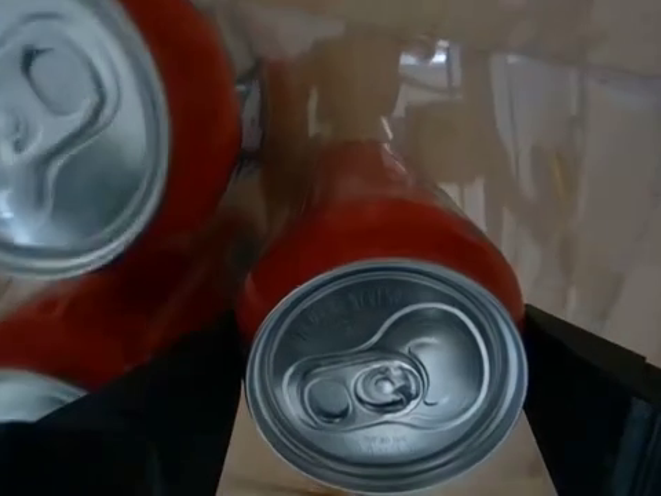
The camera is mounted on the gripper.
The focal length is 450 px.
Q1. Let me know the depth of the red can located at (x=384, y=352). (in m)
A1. 0.082 meters from the camera.

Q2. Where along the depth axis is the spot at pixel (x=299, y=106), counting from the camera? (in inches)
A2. Its depth is about 7.5 inches.

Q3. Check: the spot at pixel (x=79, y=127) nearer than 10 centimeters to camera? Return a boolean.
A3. true

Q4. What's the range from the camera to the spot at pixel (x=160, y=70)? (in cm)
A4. Roughly 7.1 centimeters from the viewpoint.

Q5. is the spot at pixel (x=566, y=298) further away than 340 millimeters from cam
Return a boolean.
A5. false

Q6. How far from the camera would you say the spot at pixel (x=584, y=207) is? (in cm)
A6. About 20.1 centimeters.

